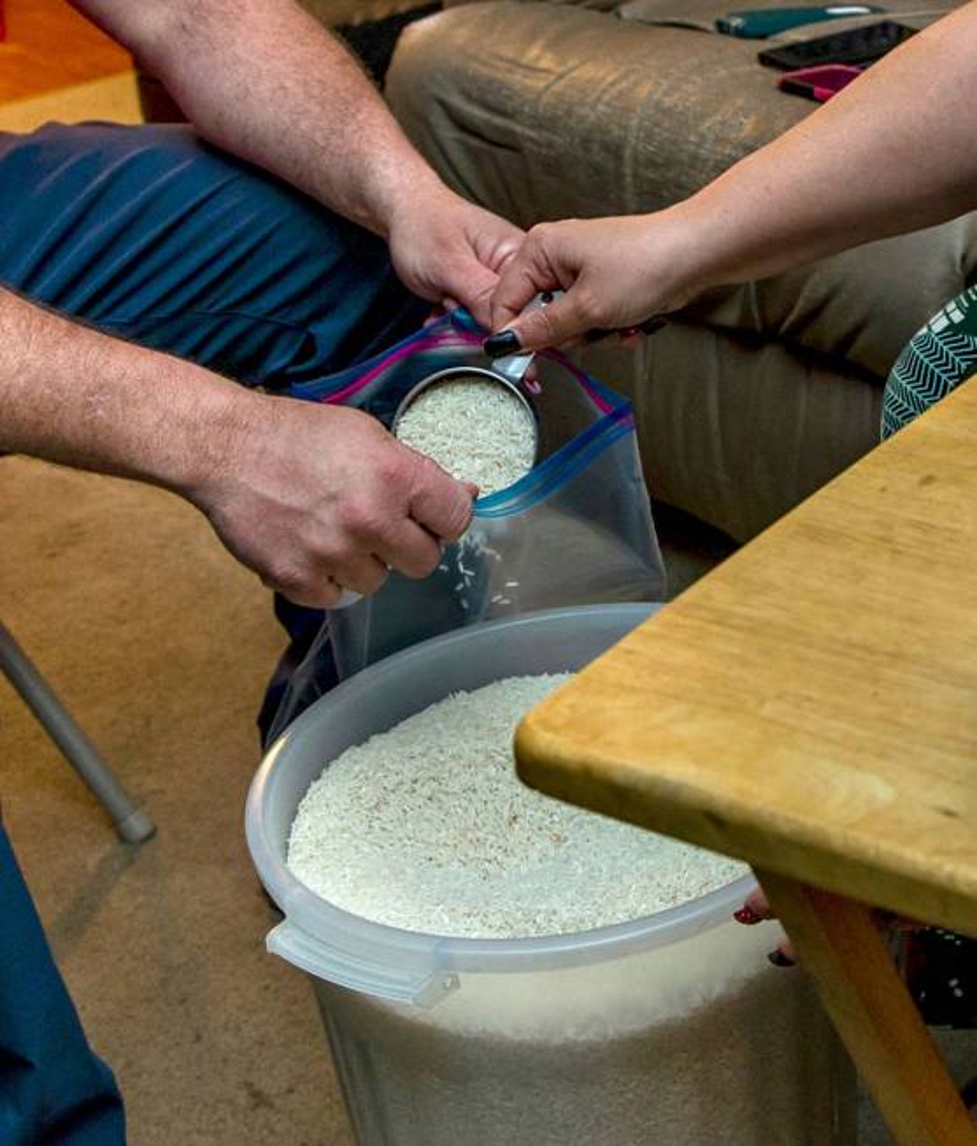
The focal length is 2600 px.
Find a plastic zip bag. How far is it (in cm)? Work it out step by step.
Pixel: (509, 525)
Opposite edges: (274, 722), (628, 402)
Apparent size = √((628 − 274)² + (722 − 402)²) = 477 px
Actual size ≈ 27.5 cm
Distance from the camera = focal length × actual size ÷ apparent size = 2600 × 27.5 ÷ 477 = 149.9 cm
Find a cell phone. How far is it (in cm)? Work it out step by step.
Pixel: (839, 46)
Opposite edges: (760, 62), (914, 32)
Apparent size = √((914 − 760)² + (62 − 32)²) = 157 px
Actual size ≈ 11.6 cm
Distance from the camera = focal length × actual size ÷ apparent size = 2600 × 11.6 ÷ 157 = 192.1 cm
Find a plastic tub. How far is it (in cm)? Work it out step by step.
Pixel: (558, 995)
Opposite edges: (269, 753), (848, 1143)
Apparent size = √((848 − 269)² + (1143 − 753)²) = 698 px
Actual size ≈ 34.5 cm
Distance from the camera = focal length × actual size ÷ apparent size = 2600 × 34.5 ÷ 698 = 128.5 cm
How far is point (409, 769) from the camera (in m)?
1.411
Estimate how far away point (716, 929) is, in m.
1.262
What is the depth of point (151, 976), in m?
1.734
